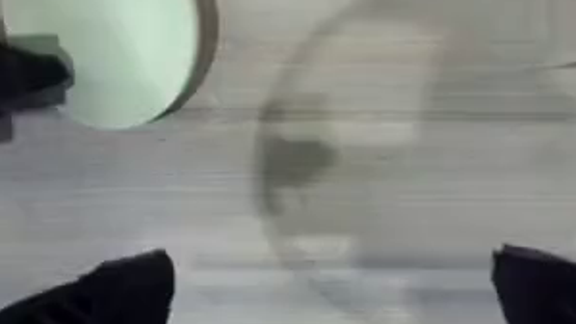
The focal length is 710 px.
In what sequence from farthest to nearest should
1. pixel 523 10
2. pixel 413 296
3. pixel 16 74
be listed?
pixel 413 296 > pixel 523 10 > pixel 16 74

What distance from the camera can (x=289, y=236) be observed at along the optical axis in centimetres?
41.8

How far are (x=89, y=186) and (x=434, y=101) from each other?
0.21 metres

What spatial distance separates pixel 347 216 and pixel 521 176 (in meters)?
0.10

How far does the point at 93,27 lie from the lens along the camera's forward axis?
1.318ft

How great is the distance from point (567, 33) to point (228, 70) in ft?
0.63

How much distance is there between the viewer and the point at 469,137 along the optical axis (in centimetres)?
40.2

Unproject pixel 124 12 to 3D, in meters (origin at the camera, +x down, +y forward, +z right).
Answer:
(-0.081, 0.399, -0.089)

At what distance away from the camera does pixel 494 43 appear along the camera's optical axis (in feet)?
1.29

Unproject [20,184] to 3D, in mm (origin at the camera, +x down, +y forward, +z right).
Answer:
(14, 424, -157)

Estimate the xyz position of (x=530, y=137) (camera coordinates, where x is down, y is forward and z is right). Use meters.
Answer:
(-0.014, 0.400, 0.140)

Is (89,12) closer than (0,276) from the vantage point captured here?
Yes

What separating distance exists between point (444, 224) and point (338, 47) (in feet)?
0.39

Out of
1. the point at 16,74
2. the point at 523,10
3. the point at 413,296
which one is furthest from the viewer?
the point at 413,296

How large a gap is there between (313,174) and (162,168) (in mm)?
88

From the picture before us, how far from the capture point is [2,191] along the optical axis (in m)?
0.43

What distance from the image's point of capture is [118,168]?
0.42 meters

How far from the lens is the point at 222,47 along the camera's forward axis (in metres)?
0.41

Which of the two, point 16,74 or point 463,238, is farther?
point 463,238

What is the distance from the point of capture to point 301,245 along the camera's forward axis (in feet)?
1.37

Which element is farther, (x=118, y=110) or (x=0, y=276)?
(x=0, y=276)

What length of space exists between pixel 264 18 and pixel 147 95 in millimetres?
79

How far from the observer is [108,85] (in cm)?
40.5
